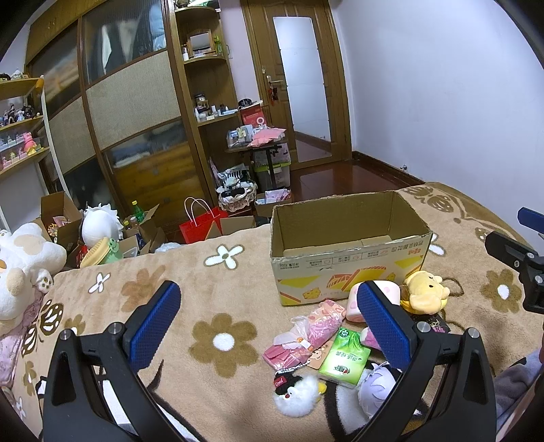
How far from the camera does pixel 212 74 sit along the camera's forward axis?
3.886 ft

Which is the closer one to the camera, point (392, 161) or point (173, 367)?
point (173, 367)

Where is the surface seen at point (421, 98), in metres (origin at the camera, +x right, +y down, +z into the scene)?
(1.090, -0.882, 1.001)

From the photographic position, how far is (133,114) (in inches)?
38.52

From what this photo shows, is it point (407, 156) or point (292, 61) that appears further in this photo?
point (292, 61)

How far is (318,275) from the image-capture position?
0.922 feet

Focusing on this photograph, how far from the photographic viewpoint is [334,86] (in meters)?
1.72

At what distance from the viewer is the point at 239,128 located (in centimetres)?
124.7

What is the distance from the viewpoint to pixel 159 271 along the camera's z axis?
44.8 centimetres

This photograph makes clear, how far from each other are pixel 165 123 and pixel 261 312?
4.069 feet

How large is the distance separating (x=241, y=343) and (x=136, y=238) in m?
0.87

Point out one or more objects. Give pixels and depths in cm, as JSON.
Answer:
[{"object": "white fluffy keychain plush", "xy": [300, 396], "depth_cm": 17.3}]

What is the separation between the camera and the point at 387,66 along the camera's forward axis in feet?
3.77

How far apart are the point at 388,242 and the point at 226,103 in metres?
1.48

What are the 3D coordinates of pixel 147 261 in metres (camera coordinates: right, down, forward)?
(-0.325, 0.105, 0.485)

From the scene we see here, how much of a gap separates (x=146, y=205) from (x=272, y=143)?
3.302 ft

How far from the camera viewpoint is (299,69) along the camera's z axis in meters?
1.62

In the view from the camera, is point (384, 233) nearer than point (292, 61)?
Yes
